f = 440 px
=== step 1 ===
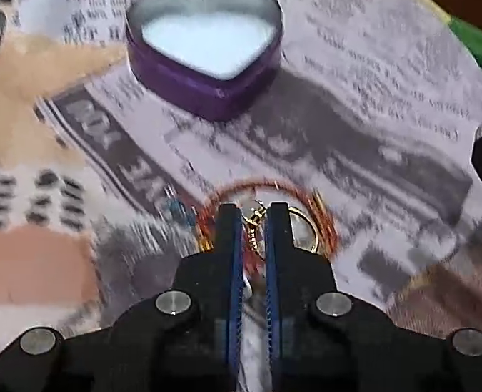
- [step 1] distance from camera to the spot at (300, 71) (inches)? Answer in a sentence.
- That's 11.0 inches.
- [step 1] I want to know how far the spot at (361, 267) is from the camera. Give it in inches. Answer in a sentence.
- I'd estimate 7.6 inches.
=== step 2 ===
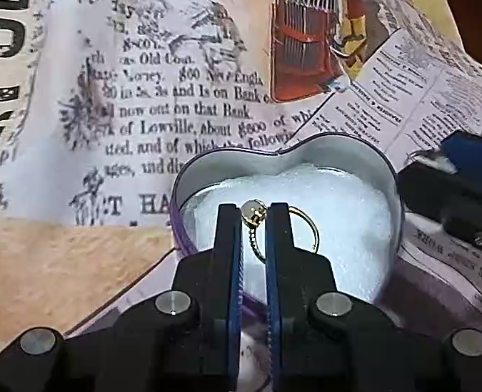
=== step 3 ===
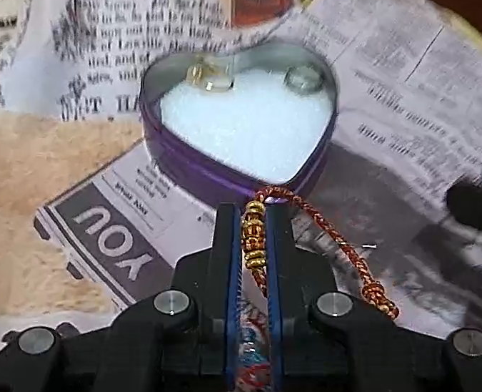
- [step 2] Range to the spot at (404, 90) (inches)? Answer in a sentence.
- The spot at (404, 90) sits about 10.4 inches away.
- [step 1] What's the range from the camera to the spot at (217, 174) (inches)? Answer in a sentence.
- I'd estimate 8.8 inches.
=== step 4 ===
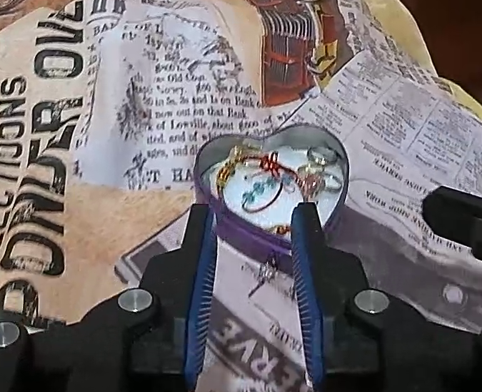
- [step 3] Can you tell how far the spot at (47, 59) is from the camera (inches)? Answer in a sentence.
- It's 8.5 inches away.
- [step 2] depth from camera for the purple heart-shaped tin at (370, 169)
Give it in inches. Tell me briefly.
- Depth: 7.9 inches.
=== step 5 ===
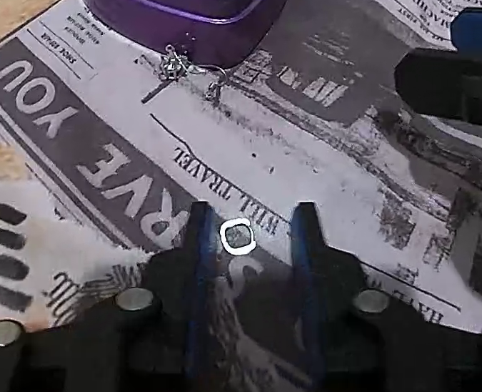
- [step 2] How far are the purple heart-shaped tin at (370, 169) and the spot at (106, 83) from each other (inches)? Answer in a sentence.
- It's about 5.6 inches.
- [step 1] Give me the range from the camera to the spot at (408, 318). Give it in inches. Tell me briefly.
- Estimated at 6.9 inches.
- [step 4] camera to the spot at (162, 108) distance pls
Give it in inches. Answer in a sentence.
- That's 12.8 inches.
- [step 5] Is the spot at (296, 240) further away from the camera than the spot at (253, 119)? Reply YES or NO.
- NO
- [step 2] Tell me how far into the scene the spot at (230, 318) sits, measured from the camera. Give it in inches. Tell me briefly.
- Estimated at 3.4 inches.
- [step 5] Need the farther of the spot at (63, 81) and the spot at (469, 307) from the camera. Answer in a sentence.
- The spot at (63, 81) sits farther back.
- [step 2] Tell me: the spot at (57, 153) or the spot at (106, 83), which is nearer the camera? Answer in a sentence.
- The spot at (57, 153) is closer to the camera.
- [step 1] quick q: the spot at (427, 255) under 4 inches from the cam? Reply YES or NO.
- NO
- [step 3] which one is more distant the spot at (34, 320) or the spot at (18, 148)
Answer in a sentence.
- The spot at (18, 148) is deeper.
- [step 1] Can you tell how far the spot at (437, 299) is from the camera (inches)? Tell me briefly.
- Roughly 7.2 inches.
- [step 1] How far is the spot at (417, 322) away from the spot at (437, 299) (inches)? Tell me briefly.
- Somewhere around 0.6 inches.
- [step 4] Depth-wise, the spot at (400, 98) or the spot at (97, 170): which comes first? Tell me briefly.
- Looks like the spot at (97, 170).
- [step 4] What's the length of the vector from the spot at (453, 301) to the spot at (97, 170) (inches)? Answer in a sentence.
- They're about 9.5 inches apart.
